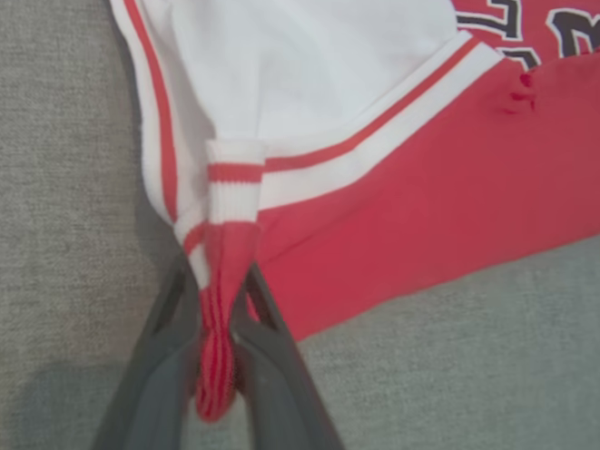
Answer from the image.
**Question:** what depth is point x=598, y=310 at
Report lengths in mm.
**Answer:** 208

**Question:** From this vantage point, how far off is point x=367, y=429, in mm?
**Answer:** 148

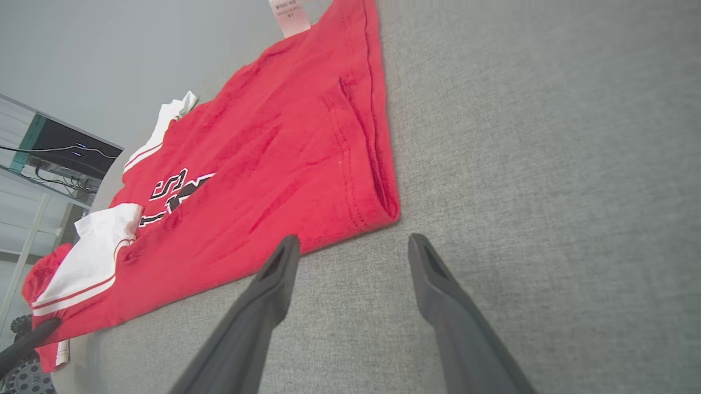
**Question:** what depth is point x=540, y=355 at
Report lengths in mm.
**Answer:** 96

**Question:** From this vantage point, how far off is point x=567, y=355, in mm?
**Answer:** 92

